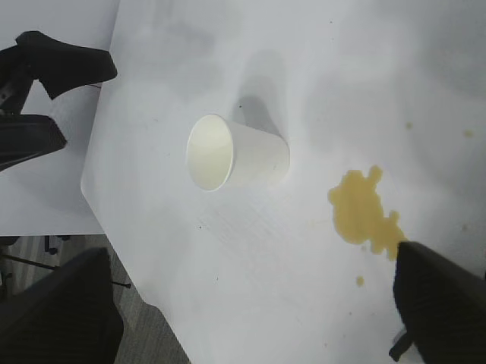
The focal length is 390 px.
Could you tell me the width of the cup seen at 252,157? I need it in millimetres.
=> Roughly 52 millimetres.
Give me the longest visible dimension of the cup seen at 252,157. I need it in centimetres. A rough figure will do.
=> Roughly 10 centimetres.
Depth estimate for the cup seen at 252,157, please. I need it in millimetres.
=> Roughly 329 millimetres.
